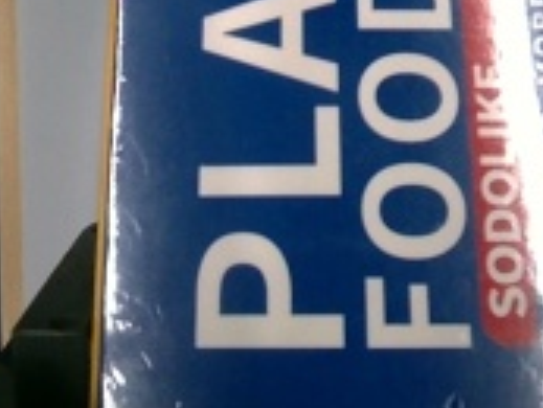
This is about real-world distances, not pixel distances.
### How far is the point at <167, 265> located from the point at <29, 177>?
approximately 21.7 cm

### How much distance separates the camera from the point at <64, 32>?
approximately 27.5 cm

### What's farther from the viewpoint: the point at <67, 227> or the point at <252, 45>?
the point at <67, 227>

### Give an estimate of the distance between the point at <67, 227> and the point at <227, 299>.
approximately 21.1 cm

